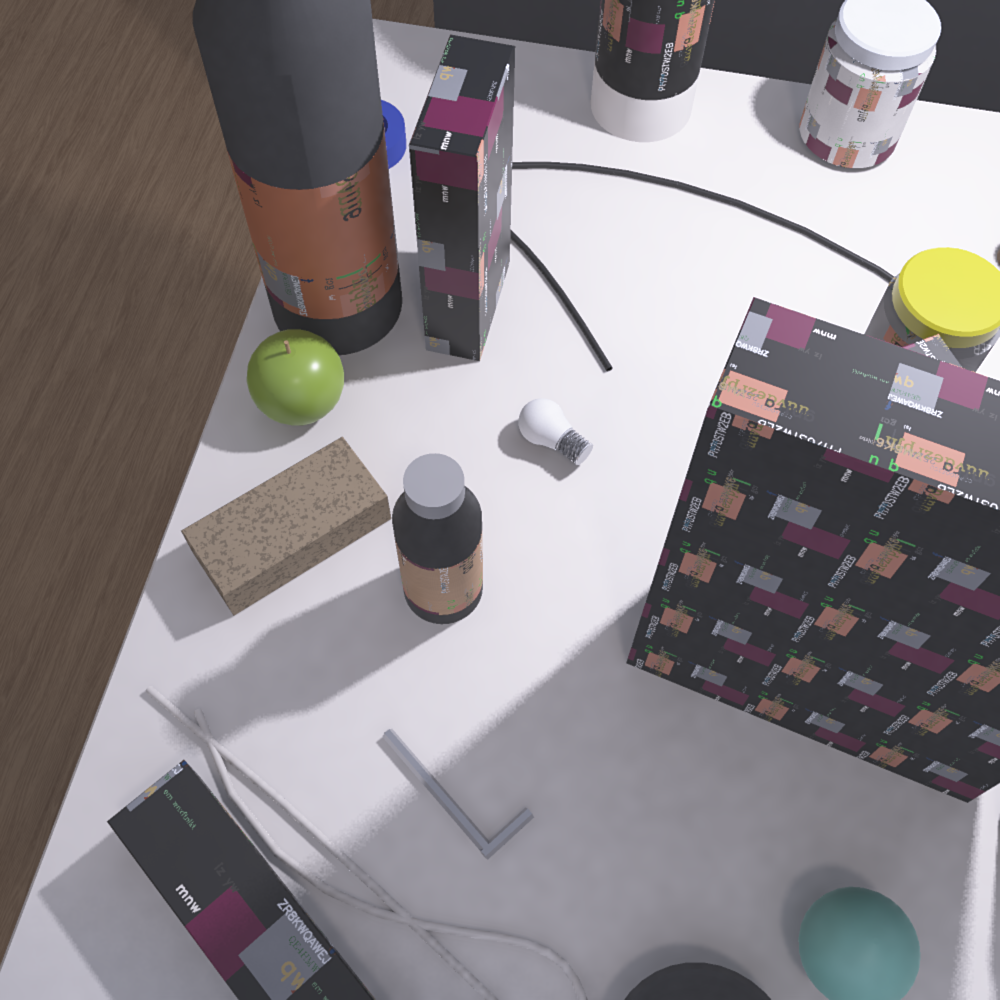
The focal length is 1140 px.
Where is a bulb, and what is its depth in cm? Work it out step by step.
Position in the image: (552, 430)
Edge pixels: (525, 405), (582, 461)
Size in pixels = √((582 − 525)² + (461 − 405)²) = 80 px
True size ≈ 4.9 cm
Depth = focal length × true size ÷ size in pixels = 1140 × 4.9 ÷ 80 = 69.8 cm
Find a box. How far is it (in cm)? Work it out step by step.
Position in the image: (288, 525)
Edge pixels: (206, 573), (370, 473)
Size in pixels = √((370 − 206)² + (573 − 473)²) = 192 px
True size ≈ 11.0 cm
Depth = focal length × true size ÷ size in pixels = 1140 × 11.0 ÷ 192 = 65.3 cm
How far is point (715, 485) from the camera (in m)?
0.451
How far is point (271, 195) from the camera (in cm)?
62.0
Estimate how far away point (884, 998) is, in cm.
53.2
